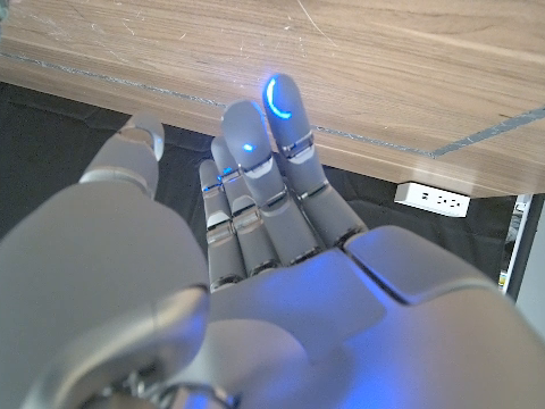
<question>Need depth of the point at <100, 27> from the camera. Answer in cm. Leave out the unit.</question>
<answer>30</answer>
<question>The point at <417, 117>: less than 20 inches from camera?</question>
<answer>Yes</answer>
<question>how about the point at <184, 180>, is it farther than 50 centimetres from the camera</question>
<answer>Yes</answer>
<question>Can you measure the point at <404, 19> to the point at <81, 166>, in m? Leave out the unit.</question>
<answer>0.87</answer>
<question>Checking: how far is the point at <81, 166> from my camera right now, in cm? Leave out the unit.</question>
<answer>74</answer>
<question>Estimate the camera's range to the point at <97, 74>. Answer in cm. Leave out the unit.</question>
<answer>47</answer>
